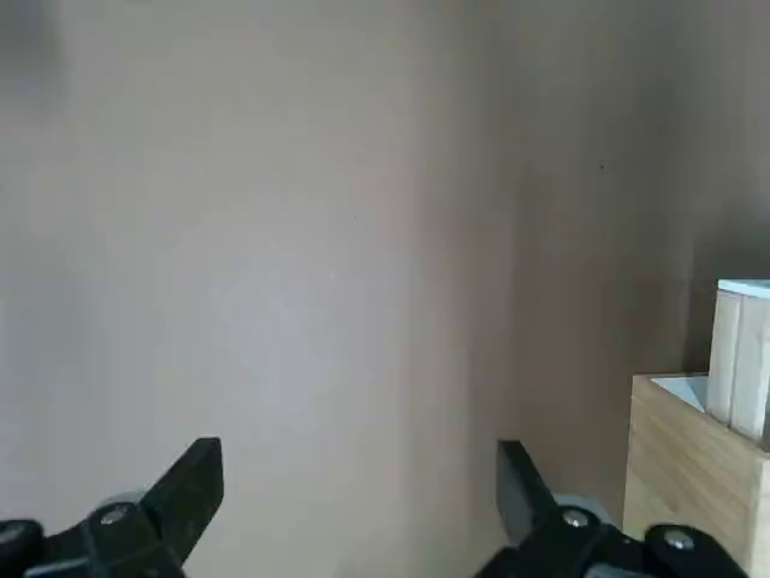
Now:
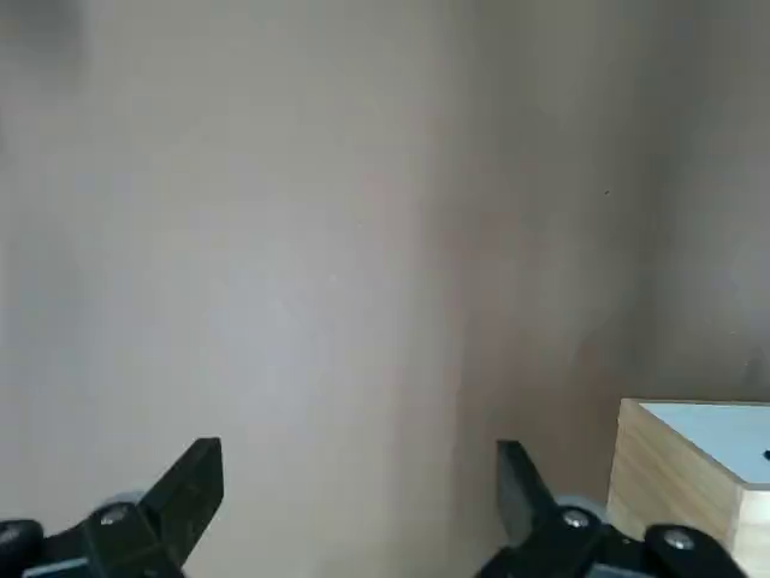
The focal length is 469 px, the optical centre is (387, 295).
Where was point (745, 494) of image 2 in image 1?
[764, 464]
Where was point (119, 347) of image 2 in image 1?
[123, 355]
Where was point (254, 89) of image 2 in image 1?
[238, 85]
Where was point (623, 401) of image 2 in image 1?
[635, 378]
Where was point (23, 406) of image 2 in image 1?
[32, 420]
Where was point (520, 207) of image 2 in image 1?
[517, 187]
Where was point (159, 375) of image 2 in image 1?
[164, 380]
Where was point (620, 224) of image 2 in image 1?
[621, 198]
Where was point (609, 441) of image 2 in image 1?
[623, 419]
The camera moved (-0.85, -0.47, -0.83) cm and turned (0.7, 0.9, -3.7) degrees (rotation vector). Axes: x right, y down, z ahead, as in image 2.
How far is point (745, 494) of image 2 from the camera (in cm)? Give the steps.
In image 1: (764, 464)
Lens distortion: small
Without the rotation = (764, 464) rotated by (-0.7, -0.9, 3.7) degrees = (742, 492)
Disparity in x = 742 − 745 = -3 px, too small to triangulate
Estimated depth ≈ 40.6 cm
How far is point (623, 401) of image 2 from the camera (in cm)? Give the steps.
In image 1: (635, 378)
Lens distortion: small
Without the rotation = (635, 378) rotated by (-0.7, -0.9, 3.7) degrees = (620, 399)
Disparity in x = 620 − 623 = -3 px, too small to triangulate
Estimated depth ≈ 60.5 cm
